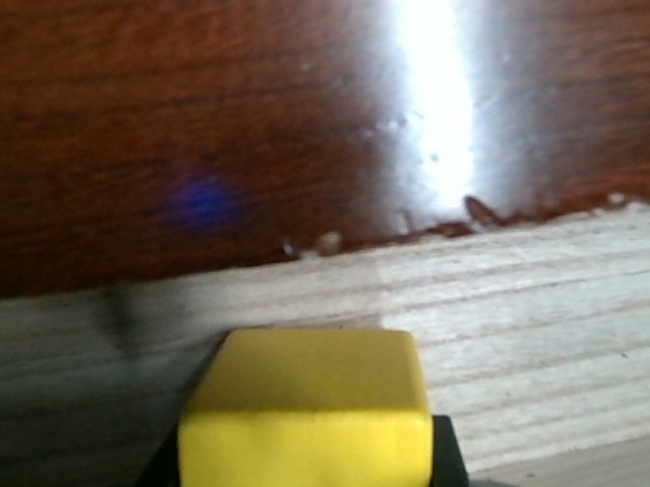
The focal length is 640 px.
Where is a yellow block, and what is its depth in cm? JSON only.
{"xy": [308, 438], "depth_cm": 12.6}
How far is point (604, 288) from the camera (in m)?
0.203
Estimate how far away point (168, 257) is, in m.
0.092
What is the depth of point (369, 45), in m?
0.091
